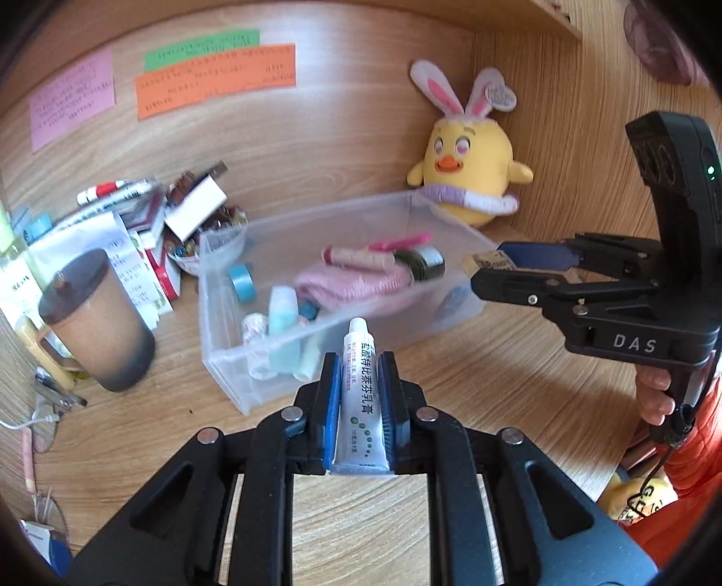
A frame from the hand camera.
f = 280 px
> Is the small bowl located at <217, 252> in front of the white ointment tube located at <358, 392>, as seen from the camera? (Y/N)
N
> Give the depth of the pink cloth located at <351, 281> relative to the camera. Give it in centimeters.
20.3 cm
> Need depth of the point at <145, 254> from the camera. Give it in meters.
0.217 m
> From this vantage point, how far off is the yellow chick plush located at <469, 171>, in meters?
0.333 m
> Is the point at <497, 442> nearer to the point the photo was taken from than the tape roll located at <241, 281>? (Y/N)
Y
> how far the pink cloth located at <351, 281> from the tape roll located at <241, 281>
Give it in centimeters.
12.1 cm
